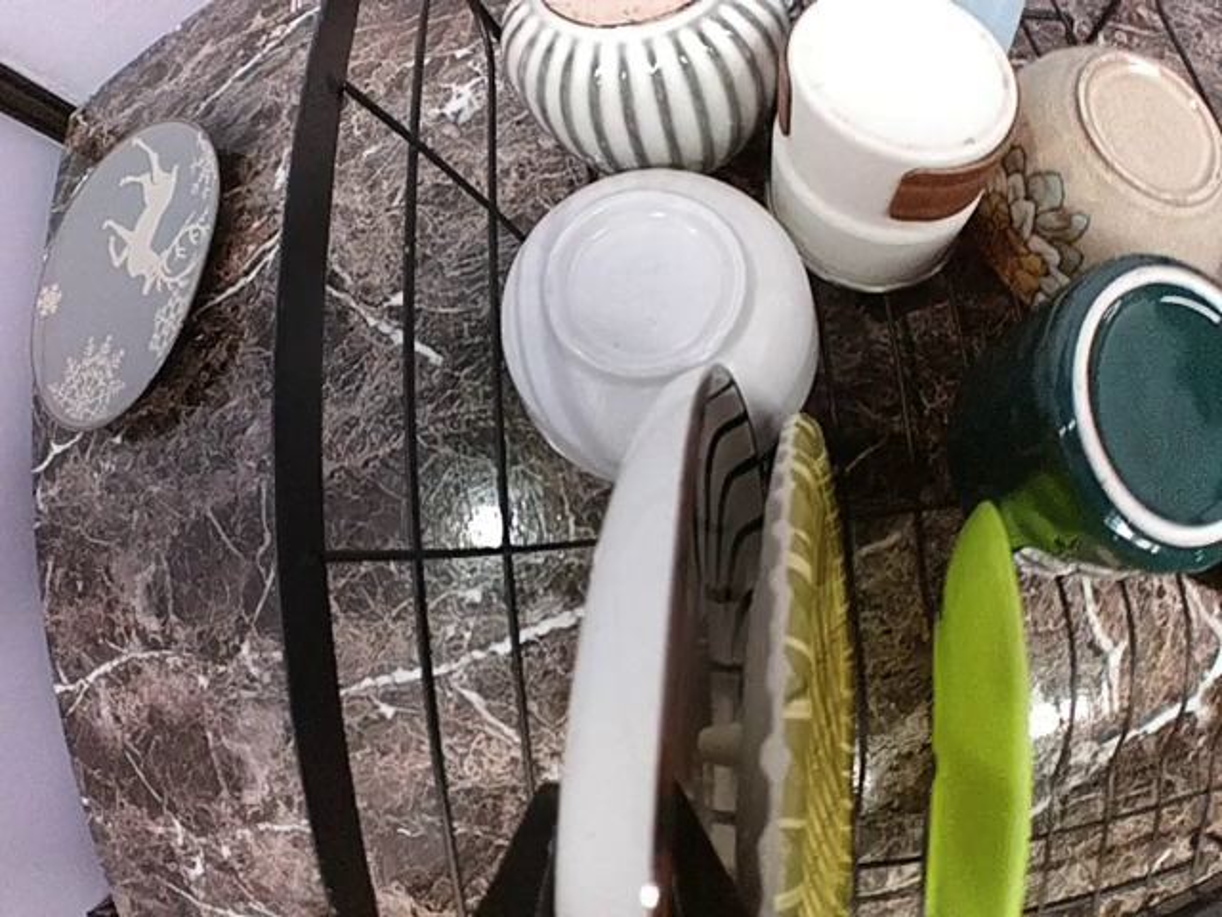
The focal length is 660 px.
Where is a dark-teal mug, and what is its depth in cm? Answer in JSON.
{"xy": [1127, 409], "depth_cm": 11.7}
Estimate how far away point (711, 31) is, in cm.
16.3
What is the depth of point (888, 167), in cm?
14.2
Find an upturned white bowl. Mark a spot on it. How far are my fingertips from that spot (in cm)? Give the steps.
Where the fingertips would meet: at (610, 807), depth ≈ 9.2 cm
Upturned white bowl: at (650, 308), depth ≈ 17.7 cm
Forward = object depth - fingertip depth = 17.7 - 9.2 = 8.5 cm
Right of the fingertips ≈ 1.3 cm
Down from the fingertips ≈ -9.6 cm
Straight-line distance = sqrt(forward^2 + right^2 + down^2) = sqrt(8.5^2 + 1.3^2 + (-9.6)^2) = 12.9 cm
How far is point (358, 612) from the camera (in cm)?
27.9
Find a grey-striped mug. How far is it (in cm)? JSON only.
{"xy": [640, 79], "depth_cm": 17.1}
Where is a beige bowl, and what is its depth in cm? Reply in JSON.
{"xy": [1117, 161], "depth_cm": 14.0}
